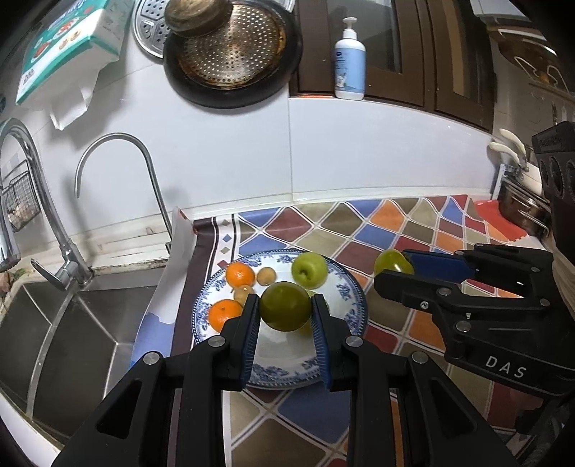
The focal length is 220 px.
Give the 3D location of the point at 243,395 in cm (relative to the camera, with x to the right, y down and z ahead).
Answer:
(-4.2, 15.1, 18.1)

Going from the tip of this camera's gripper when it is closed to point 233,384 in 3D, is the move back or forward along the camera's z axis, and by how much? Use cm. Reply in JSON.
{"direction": "back", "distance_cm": 6.5}

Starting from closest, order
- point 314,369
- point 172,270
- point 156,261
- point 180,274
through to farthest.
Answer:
point 314,369
point 172,270
point 180,274
point 156,261

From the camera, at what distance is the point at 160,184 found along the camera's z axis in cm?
36.5

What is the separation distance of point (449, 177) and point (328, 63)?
42.2cm

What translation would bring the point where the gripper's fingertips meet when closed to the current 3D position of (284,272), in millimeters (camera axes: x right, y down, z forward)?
(0, 7, 192)

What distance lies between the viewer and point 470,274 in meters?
0.104

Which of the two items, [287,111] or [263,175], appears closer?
[287,111]

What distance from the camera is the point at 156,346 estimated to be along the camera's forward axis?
0.755 ft

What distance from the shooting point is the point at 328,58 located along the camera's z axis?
13.02 inches

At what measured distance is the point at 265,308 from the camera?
0.351 ft

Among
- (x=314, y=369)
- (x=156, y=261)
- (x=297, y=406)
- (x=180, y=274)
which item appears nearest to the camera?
(x=297, y=406)

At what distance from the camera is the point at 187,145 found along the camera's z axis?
33.7 cm

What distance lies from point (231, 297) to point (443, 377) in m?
0.269

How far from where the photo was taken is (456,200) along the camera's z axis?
0.460 meters

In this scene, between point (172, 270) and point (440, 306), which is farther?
point (172, 270)

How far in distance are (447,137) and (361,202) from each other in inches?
12.21

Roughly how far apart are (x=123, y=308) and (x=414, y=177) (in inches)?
26.29

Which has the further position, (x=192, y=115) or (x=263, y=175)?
(x=263, y=175)

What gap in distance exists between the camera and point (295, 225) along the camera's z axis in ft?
1.395

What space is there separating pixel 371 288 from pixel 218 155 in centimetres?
33.4

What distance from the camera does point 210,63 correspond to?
230mm

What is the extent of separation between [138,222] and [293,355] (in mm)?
400

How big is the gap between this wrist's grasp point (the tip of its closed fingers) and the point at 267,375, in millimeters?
114

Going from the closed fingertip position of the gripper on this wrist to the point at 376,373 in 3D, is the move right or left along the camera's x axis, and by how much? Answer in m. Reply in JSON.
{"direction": "right", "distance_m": 0.031}

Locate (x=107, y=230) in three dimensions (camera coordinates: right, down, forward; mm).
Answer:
(-405, -30, 386)

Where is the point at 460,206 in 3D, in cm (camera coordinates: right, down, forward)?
(48.3, -10.5, 46.0)
